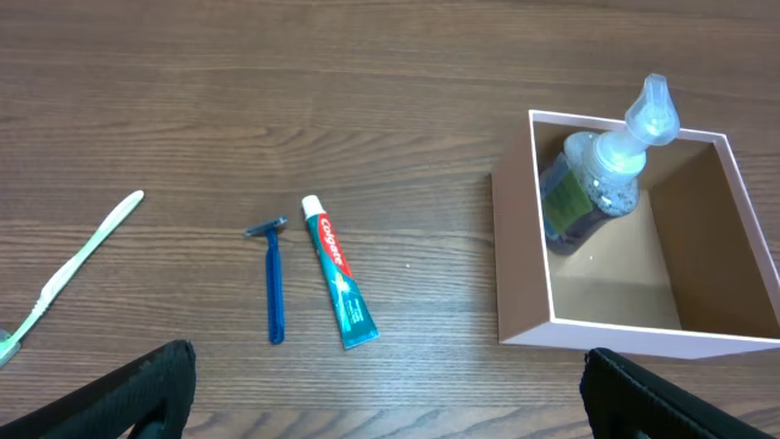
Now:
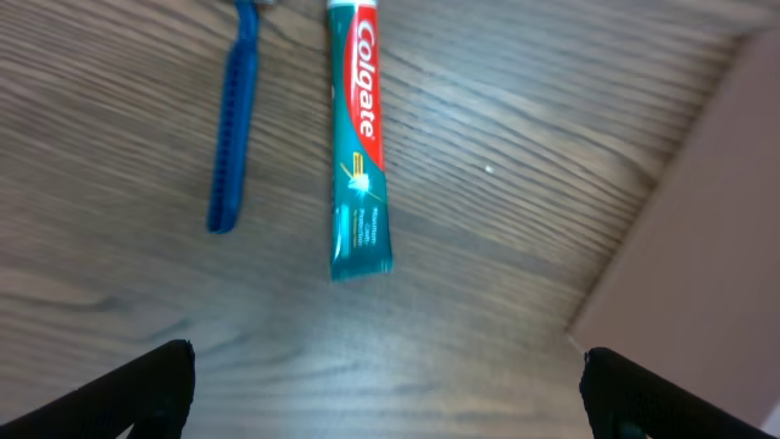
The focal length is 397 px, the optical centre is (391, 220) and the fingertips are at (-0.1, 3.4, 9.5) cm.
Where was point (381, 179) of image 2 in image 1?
[353, 283]
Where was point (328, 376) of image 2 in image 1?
[365, 428]
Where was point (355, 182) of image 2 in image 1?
[341, 287]
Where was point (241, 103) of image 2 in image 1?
[276, 276]
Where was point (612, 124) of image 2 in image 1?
[457, 226]
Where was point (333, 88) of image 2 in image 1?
[317, 250]
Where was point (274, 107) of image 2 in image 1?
[292, 272]
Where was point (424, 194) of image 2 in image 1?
[380, 289]
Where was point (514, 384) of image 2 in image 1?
[491, 389]
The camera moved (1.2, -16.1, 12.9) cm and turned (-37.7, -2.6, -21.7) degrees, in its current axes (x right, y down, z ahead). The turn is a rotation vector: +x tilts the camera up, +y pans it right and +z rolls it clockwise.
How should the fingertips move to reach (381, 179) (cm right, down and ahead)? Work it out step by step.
Match in image 1: (353, 283)
Lens distortion: small
With the camera's turn undone = (353, 283) rotated by (37.7, 2.6, 21.7) degrees = (399, -9)
Parallax in y = -9 - 179 = -188 px
Pixels from centre = -9 - 220 = -229 px
Depth = (focal length * move down - pixels from centre * move ahead) / parallax = (397 * (-16.1) - (-229) * 12.9) / (-188) = (-6391.7 - (-2954.1)) / (-188) = -3437.6 / (-188) = 18.3 cm
Right of the camera = (x - centre x) * depth / focal length = (381 - 391) * 18.3 / 397 = -0.5 cm
Down from the camera = (y - centre y) * depth / focal length = (179 - 220) * 18.3 / 397 = -1.9 cm
Offset = (right, down, depth) - fingertips = (-0.5, -1.9, 18.3) - (-0.1, 3.4, 9.5) = (-0.4, -5.3, 8.8) cm
Would closing now pinch that exact spot? no
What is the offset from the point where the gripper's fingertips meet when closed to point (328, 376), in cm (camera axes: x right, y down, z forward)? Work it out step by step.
Match in image 1: (365, 428)
Lens distortion: small
With the camera's turn undone = (365, 428) rotated by (37.7, 2.6, 21.7) degrees = (365, 137)
Parallax in y = 137 - 376 = -239 px
Pixels from centre = 137 - 220 = -83 px
Depth = (focal length * move down - pixels from centre * move ahead) / parallax = (397 * (-16.1) - (-83) * 12.9) / (-239) = (-6391.7 - (-1070.7)) / (-239) = -5321 / (-239) = 22.3 cm
Right of the camera = (x - centre x) * depth / focal length = (328 - 391) * 22.3 / 397 = -3.5 cm
Down from the camera = (y - centre y) * depth / focal length = (376 - 220) * 22.3 / 397 = 8.8 cm
Offset = (right, down, depth) - fingertips = (-3.5, 8.8, 22.3) - (-0.1, 3.4, 9.5) = (-3.4, 5.4, 12.8) cm
Would closing now pinch that exact spot? no
